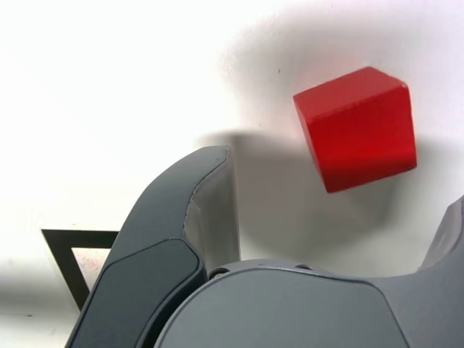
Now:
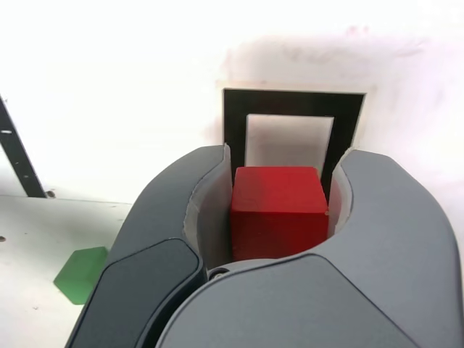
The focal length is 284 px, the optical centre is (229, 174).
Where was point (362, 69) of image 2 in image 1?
hidden
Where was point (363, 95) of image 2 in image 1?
hidden
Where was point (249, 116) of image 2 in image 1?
[73, 248]
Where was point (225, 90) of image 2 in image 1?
[43, 230]
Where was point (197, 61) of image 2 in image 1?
[9, 209]
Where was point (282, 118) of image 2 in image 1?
[103, 250]
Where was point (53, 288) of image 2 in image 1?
out of view
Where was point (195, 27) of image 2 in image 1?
out of view
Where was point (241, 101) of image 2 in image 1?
[61, 238]
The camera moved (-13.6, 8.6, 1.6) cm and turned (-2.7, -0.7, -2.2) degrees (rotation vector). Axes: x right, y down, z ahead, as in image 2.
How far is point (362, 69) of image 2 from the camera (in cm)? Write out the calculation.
In image 1: hidden, so can't triangulate
Estimated depth ≈ 18.4 cm
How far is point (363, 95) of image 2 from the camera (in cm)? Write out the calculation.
In image 1: hidden, so can't triangulate
Estimated depth ≈ 19.3 cm
